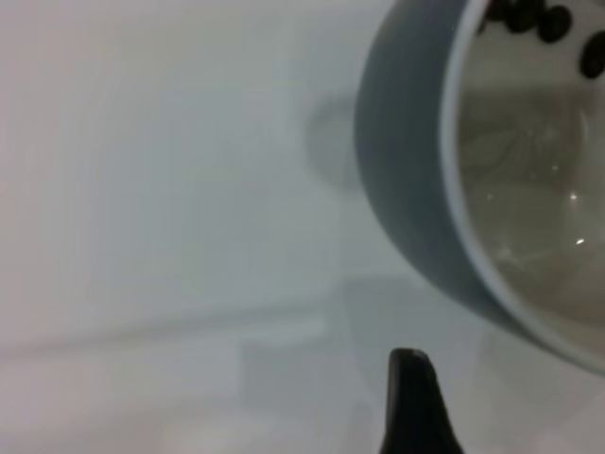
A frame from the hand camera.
Prompt: In this photo, does the spot at column 359, row 100 lie less than 0.09m from the point the shot was taken from?
[1] Yes
[2] No
Response: 2

Prompt: How distant is the spot at column 284, row 167 from the spot at column 503, row 234?
[1] 0.070m
[2] 0.130m
Response: 1

Prompt: How far off is the spot at column 359, row 100 from the spot at column 508, row 412?
[1] 0.063m
[2] 0.021m
[3] 0.109m
[4] 0.036m
Response: 3

Prompt: distance from the spot at column 169, row 400 to the spot at column 60, row 315?
[1] 0.023m
[2] 0.045m
Response: 2

Prompt: distance from camera to the spot at column 284, row 167?
[1] 0.085m
[2] 0.715m
[3] 0.352m
[4] 0.173m
Response: 4

